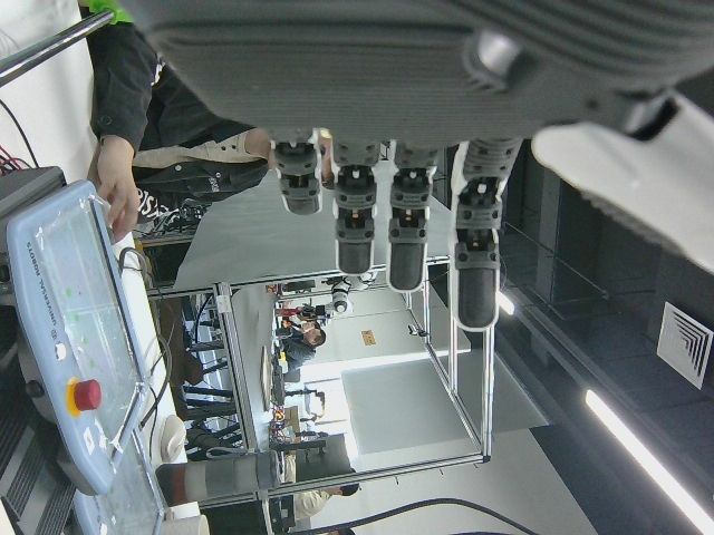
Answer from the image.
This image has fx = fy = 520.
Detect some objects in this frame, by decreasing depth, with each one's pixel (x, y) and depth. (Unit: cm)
- white computer mouse: [173, 436], 106.1 cm
- metal tube: [22, 61], 57.5 cm

